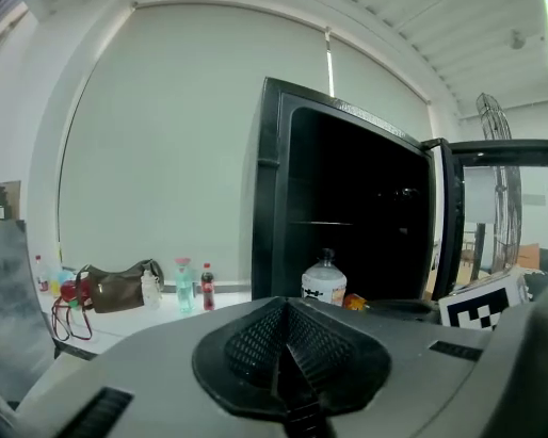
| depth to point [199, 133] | 795 millimeters |
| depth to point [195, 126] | 784 millimeters |
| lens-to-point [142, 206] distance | 745 millimeters |
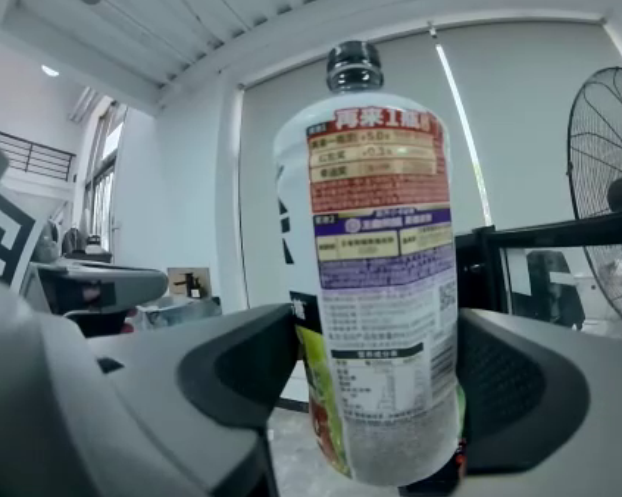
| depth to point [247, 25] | 1418 millimeters |
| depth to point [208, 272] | 1766 millimeters |
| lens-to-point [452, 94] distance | 1017 millimeters |
